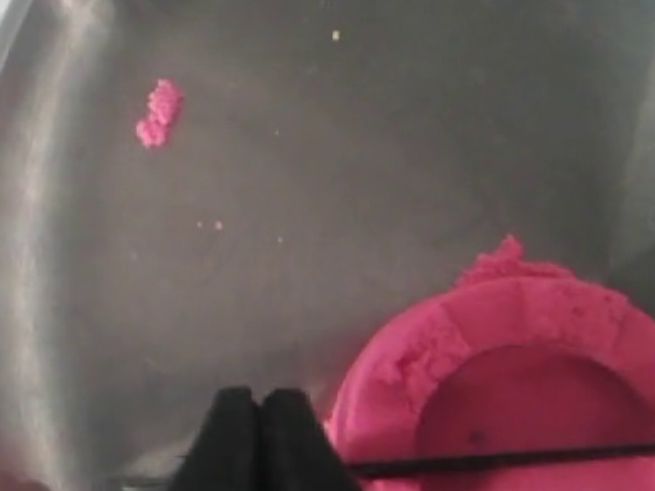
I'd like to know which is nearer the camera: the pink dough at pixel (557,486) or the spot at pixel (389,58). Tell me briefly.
I'd say the pink dough at pixel (557,486).
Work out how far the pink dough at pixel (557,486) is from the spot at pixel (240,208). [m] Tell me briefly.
roughly 0.08m
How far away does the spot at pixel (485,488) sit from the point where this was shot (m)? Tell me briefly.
Roughly 0.14m.
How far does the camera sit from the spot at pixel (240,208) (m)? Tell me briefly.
I'd estimate 0.18m.
